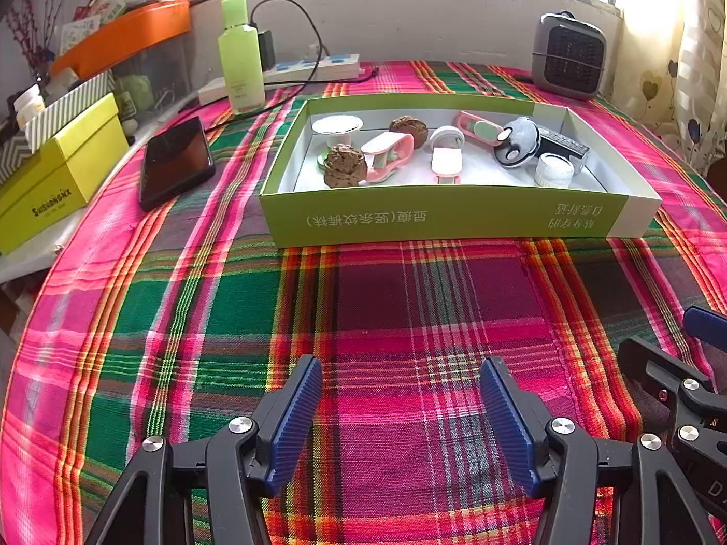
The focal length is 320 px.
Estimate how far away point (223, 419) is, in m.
0.108
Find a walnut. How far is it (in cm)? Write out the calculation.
Position in the image: (344, 166)
Edges: (323, 166), (367, 166)
Apparent span = 367 - 323 = 44 px
Actual span ≈ 2.6 cm
Distance = focal length × actual span / apparent span = 320 × 2.6 / 44 = 18.9 cm
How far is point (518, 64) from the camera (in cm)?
54.0
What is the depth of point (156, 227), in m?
0.183
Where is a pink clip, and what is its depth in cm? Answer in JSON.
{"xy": [390, 149], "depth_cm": 19.5}
